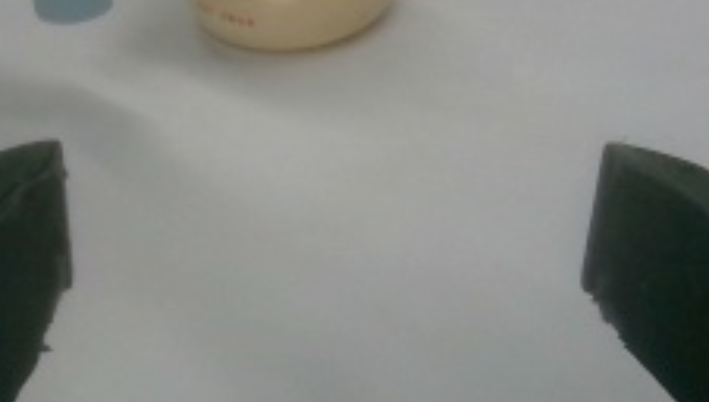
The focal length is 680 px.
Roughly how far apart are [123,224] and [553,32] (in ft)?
0.701

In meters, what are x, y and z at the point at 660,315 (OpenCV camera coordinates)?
(0.037, 0.014, 0.090)

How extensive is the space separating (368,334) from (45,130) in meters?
0.167

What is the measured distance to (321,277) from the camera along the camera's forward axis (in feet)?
0.718

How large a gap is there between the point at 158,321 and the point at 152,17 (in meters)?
0.198

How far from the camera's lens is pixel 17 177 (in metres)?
0.079

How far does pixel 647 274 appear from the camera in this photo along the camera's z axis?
92 mm

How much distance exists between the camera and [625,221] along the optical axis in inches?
3.74

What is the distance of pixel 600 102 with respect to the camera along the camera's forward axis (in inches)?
11.23

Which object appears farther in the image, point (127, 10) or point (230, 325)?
point (127, 10)

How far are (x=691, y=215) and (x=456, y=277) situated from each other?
0.451ft

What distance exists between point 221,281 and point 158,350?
0.098 feet

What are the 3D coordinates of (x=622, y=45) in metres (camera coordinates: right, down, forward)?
(0.118, -0.070, 0.314)

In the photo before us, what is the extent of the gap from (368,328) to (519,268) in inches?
2.06

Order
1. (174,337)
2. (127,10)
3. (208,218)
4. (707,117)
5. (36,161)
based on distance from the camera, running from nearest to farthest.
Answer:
1. (36,161)
2. (174,337)
3. (208,218)
4. (707,117)
5. (127,10)

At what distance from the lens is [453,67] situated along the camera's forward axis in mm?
304

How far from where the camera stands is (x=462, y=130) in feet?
0.894

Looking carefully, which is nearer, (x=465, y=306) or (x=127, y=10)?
(x=465, y=306)

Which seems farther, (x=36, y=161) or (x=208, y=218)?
(x=208, y=218)

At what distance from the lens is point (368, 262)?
22.4cm

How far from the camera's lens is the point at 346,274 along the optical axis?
22.0 centimetres

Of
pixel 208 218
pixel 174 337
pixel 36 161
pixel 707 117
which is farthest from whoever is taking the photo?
pixel 707 117

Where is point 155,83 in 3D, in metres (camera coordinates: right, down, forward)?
(-0.091, -0.053, 0.299)
